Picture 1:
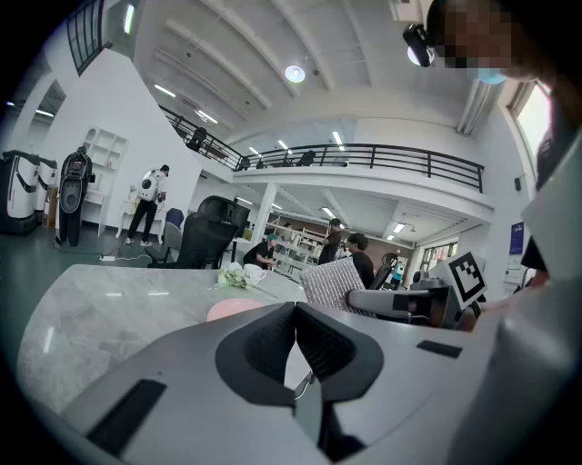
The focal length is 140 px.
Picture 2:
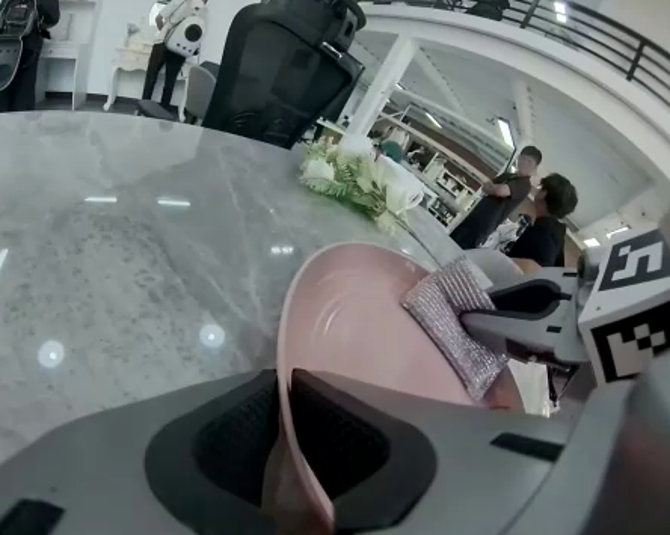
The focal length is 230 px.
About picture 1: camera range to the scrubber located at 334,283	0.18 m.
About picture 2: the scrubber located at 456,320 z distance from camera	0.23 m.
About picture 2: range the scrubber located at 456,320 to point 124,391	0.27 m.
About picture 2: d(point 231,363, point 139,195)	0.16 m.
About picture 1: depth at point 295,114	3.41 m.
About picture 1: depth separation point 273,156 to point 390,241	1.14 m.
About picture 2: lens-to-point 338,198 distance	0.37 m.
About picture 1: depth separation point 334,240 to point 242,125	1.98 m.
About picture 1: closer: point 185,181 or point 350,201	Point 185,181.
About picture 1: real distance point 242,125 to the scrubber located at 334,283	6.41 m.
